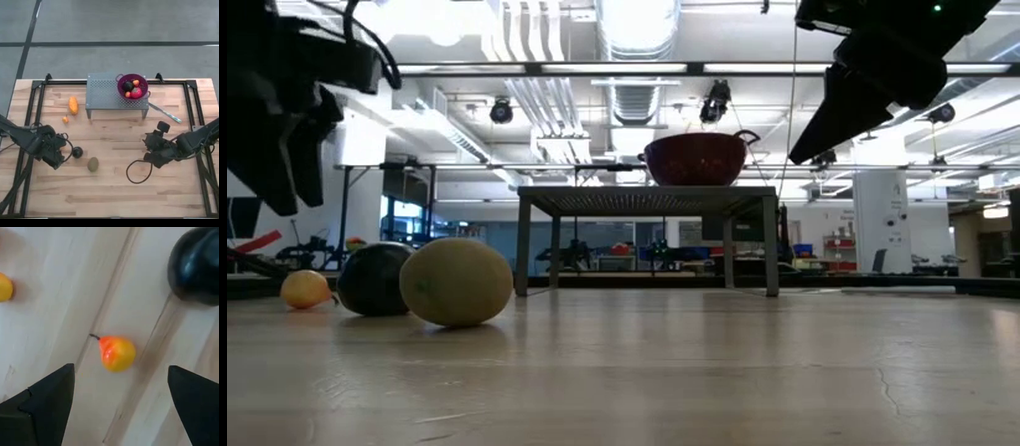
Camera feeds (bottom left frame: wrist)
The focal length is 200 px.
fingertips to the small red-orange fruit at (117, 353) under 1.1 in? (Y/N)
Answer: N
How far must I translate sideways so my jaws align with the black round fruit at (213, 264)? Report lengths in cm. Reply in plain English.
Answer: The left/right gap between the gripper fingers and the black round fruit at (213, 264) measures 5.9 cm to the right.
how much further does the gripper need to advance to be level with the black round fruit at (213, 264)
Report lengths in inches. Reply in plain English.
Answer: Looking down the gripper's axis, the fingertips are behind the black round fruit at (213, 264) by 1.4 in.
